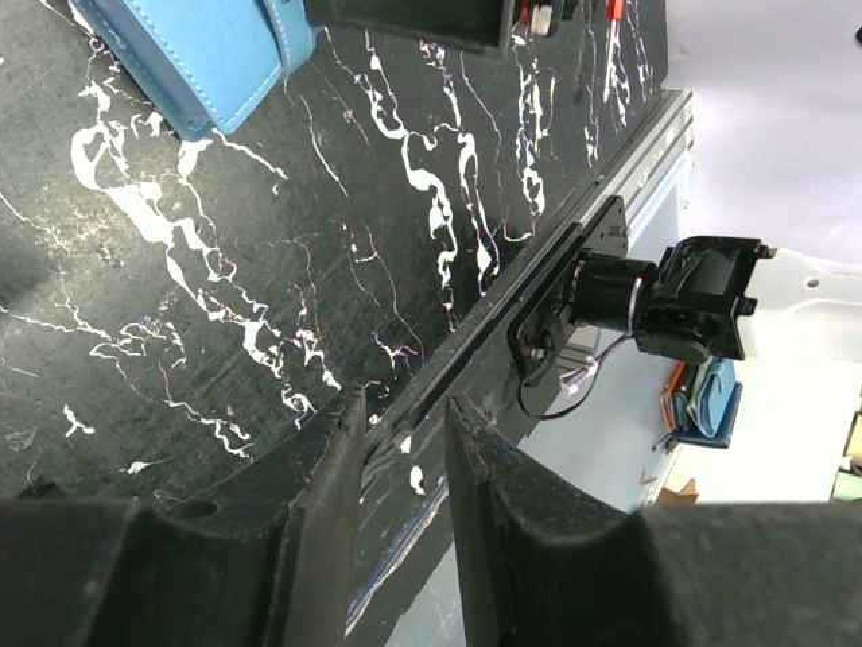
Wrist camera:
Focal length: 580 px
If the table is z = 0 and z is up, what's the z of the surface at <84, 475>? roughly 0.000 m
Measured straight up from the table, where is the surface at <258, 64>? roughly 0.022 m
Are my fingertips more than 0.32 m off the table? no
